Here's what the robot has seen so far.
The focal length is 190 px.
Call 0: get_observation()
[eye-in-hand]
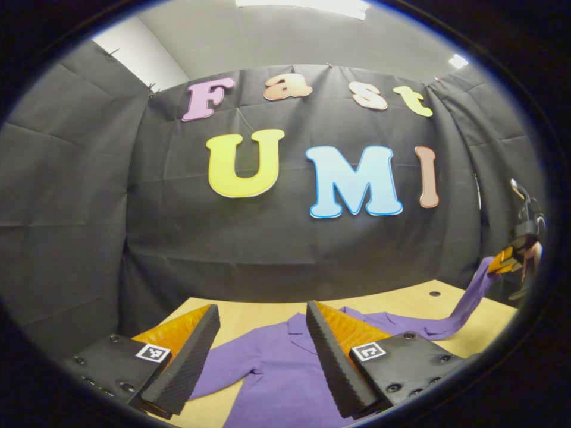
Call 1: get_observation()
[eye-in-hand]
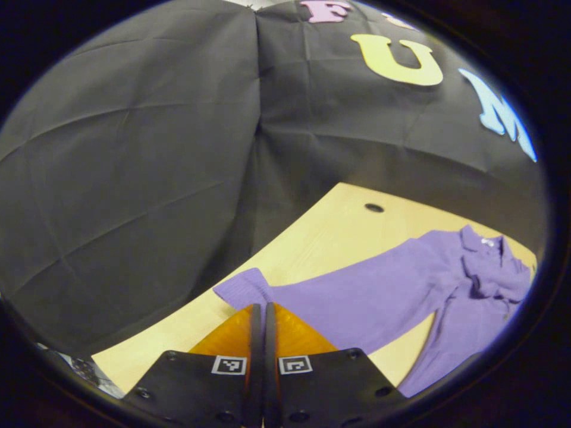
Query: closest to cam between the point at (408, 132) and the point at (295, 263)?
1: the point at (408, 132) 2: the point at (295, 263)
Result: 2
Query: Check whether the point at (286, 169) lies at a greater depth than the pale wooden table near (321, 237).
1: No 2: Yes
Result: 2
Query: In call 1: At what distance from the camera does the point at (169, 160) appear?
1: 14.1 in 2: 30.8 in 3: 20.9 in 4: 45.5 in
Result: 3
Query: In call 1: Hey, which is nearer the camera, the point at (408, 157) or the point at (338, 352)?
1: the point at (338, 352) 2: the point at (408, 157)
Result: 1
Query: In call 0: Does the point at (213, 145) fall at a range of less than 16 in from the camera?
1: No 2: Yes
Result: 1
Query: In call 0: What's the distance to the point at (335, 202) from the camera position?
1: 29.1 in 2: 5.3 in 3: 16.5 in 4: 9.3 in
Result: 1
